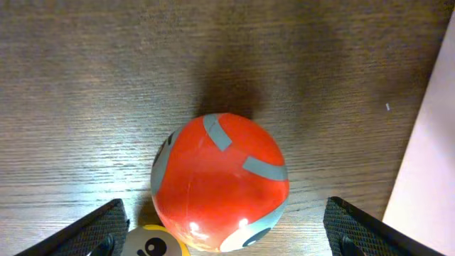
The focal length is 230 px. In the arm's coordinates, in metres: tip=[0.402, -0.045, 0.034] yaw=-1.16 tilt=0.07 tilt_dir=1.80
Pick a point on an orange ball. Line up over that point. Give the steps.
Orange ball: at (220, 181)
Going straight down, the gripper lands at: (225, 210)
Error right in the picture: about -0.001 m
Error up in the picture: about 0.022 m
Picture right, in the arm's axes = (cos(yaw), sin(yaw)) = (cos(-1.16), sin(-1.16)) = (0.399, -0.917)
Picture up, in the arm's axes = (-sin(yaw), cos(yaw)) = (0.917, 0.399)
Move = error right * picture right + error up * picture up = -0.001 * (0.399, -0.917) + 0.022 * (0.917, 0.399) = (0.020, 0.010) m
Goal = tip + move = (0.402, -0.045) + (0.020, 0.010) = (0.422, -0.035) m
Length of the move = sqrt(0.020^2 + 0.010^2) = 0.022 m
Lined up before the move (within 0.02 m)? 0.022 >= 0.02, so no
